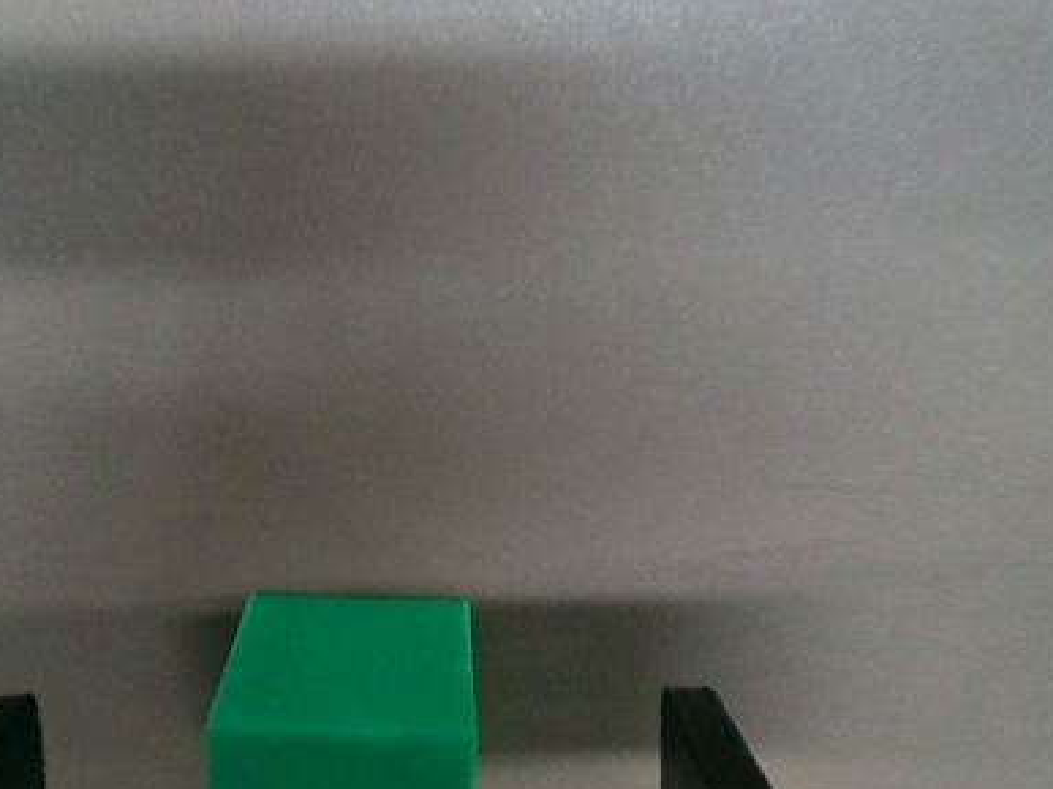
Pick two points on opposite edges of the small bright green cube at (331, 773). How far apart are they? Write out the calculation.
True size ≈ 3.4 cm
Endpoints: (207, 771), (470, 777)
Apparent size = √((470 − 207)² + (777 − 771)²) = 263 px
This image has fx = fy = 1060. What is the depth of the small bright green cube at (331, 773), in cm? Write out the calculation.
Distance = focal length × true size ÷ apparent size = 1060 × 3.4 ÷ 263 = 13.7 cm
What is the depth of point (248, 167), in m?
0.15
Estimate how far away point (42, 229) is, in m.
0.15
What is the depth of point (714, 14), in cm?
14.2
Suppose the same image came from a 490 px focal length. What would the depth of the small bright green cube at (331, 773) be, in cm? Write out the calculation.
Distance = focal length × true size ÷ apparent size = 490 × 3.4 ÷ 263 = 6.3 cm
